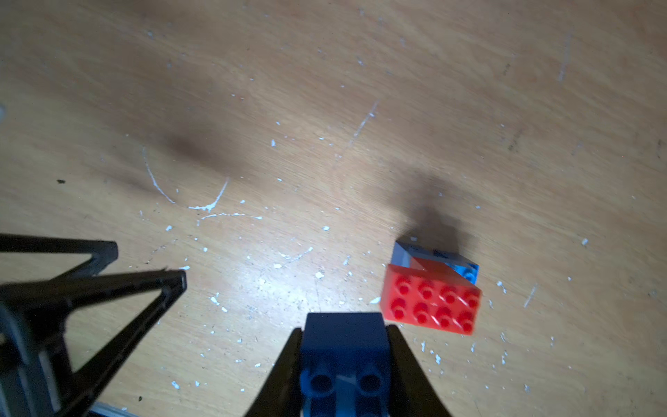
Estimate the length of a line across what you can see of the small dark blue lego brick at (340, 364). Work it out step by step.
Actual size: about 2.9 cm
Edge pixels: (299, 364), (391, 364)
Size in pixels = 391 - 299 = 92 px
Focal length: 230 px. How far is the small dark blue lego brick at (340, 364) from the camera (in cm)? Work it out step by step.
Depth = focal length * actual size / size in pixels = 230 * 2.9 / 92 = 7.2 cm
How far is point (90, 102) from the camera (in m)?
0.25
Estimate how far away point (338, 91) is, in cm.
25.6
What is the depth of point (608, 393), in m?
0.29
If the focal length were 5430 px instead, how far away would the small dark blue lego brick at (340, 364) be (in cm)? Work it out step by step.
Depth = focal length * actual size / size in pixels = 5430 * 2.9 / 92 = 171.2 cm
